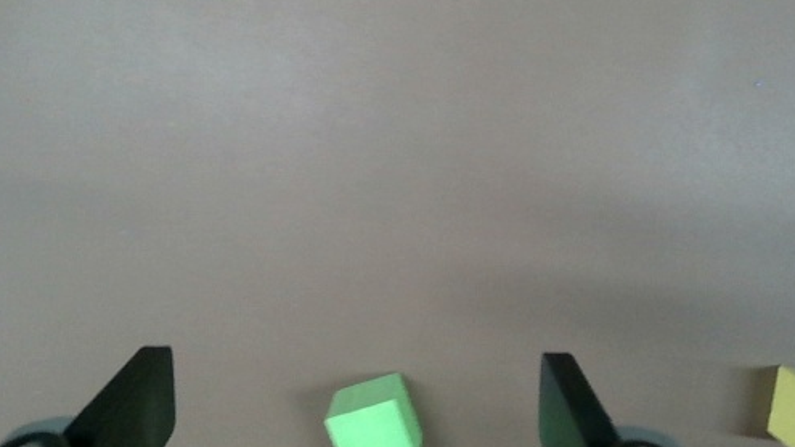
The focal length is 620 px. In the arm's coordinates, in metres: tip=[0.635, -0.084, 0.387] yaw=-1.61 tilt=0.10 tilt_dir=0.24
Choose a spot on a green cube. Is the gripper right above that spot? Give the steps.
Green cube: at (371, 423)
Going straight down, the gripper lands at: (399, 223)
Gap right in the picture ~ -0.024 m
Gap up in the picture ~ -0.156 m
Picture right, in the arm's axes = (cos(yaw), sin(yaw)) = (cos(-1.61), sin(-1.61)) = (-0.039, -0.999)
Picture up, in the arm's axes = (-sin(yaw), cos(yaw)) = (0.999, -0.039)
Move = gap right * picture right + gap up * picture up = -0.024 * (-0.039, -0.999) + (-0.156) * (0.999, -0.039) = (-0.155, 0.030) m
Target = tip + move = (0.635, -0.084) + (-0.155, 0.030) = (0.480, -0.054) m
Length of the move = sqrt((-0.155)**2 + 0.030**2) = 0.158 m
Lined up (within 0.02 m)? 0.158 >= 0.02, so no
